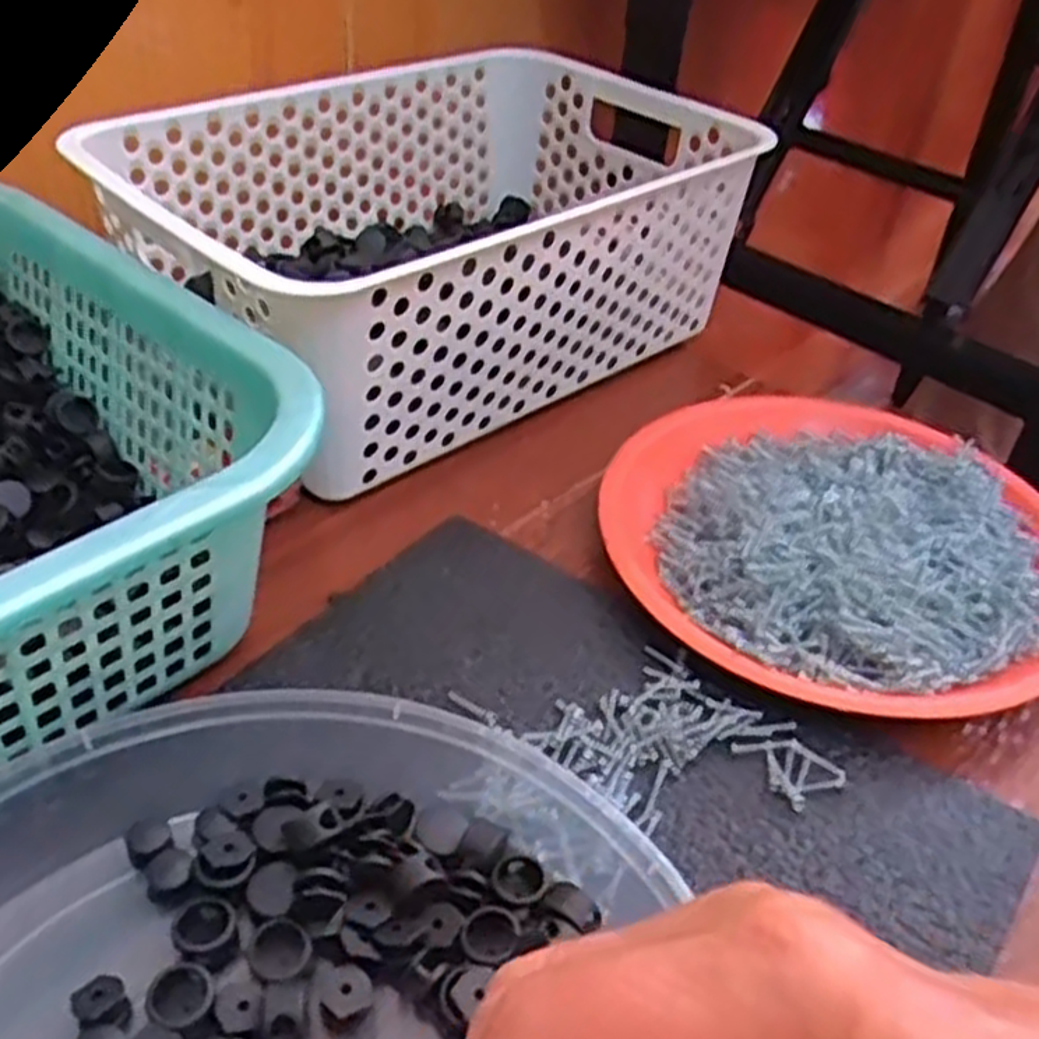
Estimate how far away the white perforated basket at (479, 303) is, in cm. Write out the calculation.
Opposite edges: (130, 254), (773, 132)
Real size ≈ 33.9 cm
Size in pixels = sqrt((773 - 130)^2 + (254 - 132)^2) = 654 px
Focal length ≈ 1030 px
Distance from the camera = focal length * real size / size in pixels = 1030 * 33.9 / 654 = 53.4 cm
